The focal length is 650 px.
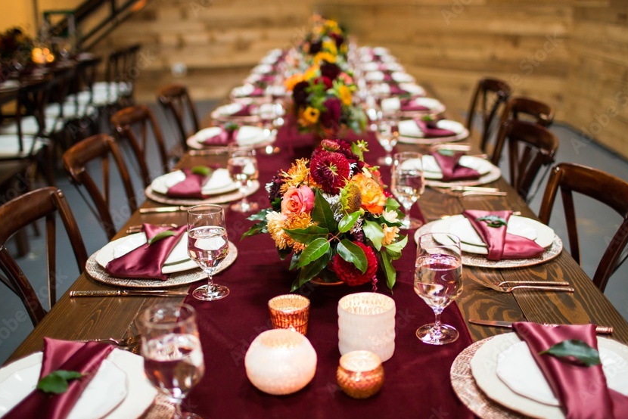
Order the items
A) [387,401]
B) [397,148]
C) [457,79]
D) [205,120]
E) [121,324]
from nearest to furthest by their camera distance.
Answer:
[387,401] → [121,324] → [397,148] → [205,120] → [457,79]

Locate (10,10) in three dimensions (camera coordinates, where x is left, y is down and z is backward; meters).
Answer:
(3.49, -2.29, -7.51)

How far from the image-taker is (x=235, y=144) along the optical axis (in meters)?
2.73

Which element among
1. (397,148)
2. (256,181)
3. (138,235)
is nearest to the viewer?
(138,235)

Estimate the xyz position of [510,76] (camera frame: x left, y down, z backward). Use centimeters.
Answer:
(-206, -140, -688)

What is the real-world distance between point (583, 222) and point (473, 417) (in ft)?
10.8

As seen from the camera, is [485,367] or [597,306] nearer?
[485,367]

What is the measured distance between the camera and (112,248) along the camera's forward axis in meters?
1.61

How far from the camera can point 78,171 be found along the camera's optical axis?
7.05ft

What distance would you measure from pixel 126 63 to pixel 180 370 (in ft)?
21.0

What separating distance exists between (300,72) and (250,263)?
2286 mm

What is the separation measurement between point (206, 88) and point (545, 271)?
7.44 metres

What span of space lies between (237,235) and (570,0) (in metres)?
5.64

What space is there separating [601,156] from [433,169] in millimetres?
3673

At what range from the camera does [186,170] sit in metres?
2.23

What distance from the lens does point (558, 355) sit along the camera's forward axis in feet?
3.43

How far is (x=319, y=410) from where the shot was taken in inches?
40.5

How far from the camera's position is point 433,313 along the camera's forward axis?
1.33m

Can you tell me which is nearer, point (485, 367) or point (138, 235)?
point (485, 367)

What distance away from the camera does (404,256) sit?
5.30 feet

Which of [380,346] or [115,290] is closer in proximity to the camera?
[380,346]

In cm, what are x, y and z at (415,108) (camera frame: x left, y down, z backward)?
(-53, -53, -344)

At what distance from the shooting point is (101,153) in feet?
8.06
